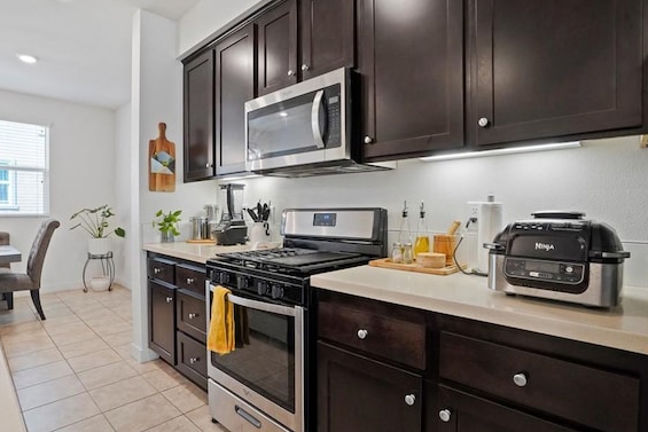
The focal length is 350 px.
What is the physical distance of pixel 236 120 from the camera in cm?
243

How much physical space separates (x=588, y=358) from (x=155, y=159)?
2.89 meters

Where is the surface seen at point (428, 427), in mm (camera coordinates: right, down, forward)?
(341, 696, 1188)

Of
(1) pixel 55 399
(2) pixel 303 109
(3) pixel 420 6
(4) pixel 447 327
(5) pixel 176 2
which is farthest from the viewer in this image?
(5) pixel 176 2

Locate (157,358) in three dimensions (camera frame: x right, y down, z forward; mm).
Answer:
(-1342, 1144, 2836)

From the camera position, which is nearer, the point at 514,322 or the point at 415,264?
the point at 514,322

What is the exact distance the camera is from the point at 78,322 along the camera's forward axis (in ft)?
12.2

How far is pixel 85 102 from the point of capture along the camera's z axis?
5155 mm

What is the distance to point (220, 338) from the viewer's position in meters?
1.76

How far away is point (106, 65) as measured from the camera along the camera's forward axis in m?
3.85

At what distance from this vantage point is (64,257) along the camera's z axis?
16.8 ft

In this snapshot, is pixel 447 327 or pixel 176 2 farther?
pixel 176 2

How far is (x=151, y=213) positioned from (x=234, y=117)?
1078 millimetres

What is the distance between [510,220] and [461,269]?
0.30 m

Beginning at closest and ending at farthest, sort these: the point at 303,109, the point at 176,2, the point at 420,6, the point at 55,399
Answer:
the point at 420,6, the point at 303,109, the point at 55,399, the point at 176,2

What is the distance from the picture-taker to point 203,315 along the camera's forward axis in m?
2.14

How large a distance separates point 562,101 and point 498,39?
313mm

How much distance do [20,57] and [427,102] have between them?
434 centimetres

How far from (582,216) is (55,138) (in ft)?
20.3

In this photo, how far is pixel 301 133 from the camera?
1.89 metres

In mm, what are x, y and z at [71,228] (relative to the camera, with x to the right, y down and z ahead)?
(-3762, 186, 5172)

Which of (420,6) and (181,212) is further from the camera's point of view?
(181,212)

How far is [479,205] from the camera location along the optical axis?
154 cm
